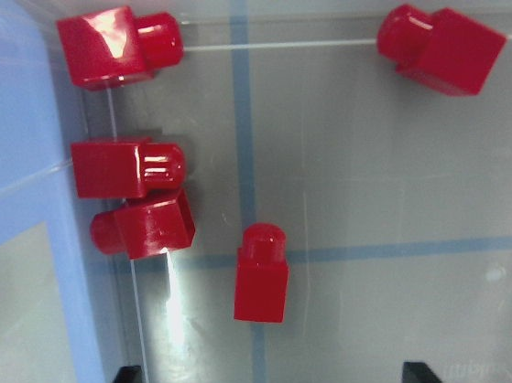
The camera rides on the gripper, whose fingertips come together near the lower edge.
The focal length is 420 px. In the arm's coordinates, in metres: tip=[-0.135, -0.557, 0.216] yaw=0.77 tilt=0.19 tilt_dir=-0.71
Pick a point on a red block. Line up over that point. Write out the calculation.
Red block: pixel (442, 49)
Where the gripper would land: (255, 270)
Gap right in the picture ≈ 0.093 m
Gap up in the picture ≈ 0.122 m
Picture right, in the arm's axes = (cos(yaw), sin(yaw)) = (cos(0.77), sin(0.77)) = (0.718, 0.696)
Picture up, in the arm's axes = (-sin(yaw), cos(yaw)) = (-0.696, 0.718)
Move = gap right × picture right + gap up × picture up = 0.093 × (0.718, 0.696) + 0.122 × (-0.696, 0.718) = (-0.018, 0.152) m
Goal = tip + move = (-0.135, -0.557) + (-0.018, 0.152) = (-0.153, -0.405) m
Length of the move = √((-0.018)² + 0.152²) = 0.153 m
Lined up to begin with (within 0.02 m)? 0.153 ≥ 0.02, so no
